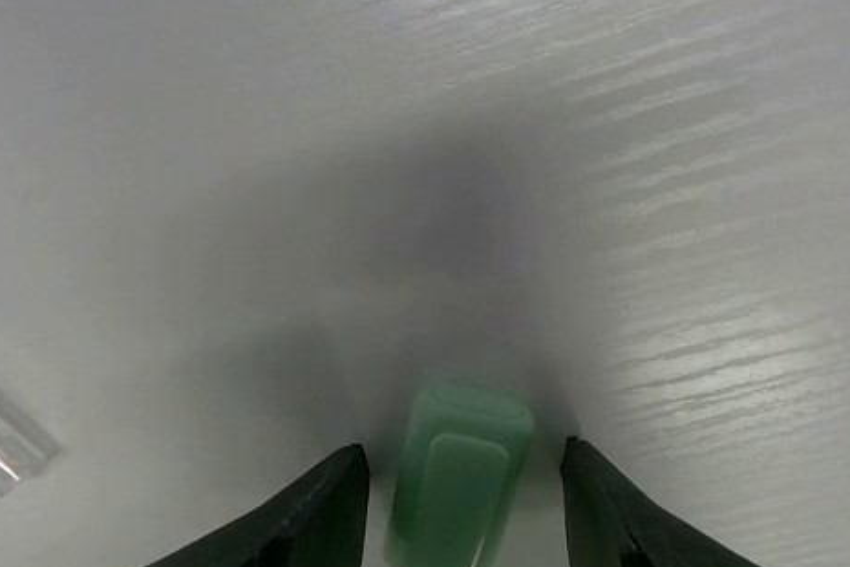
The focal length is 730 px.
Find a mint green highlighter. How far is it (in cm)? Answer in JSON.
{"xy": [468, 441], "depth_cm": 13.5}
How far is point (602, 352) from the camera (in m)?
0.15
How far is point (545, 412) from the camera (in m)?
0.15
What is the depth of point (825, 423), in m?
0.15
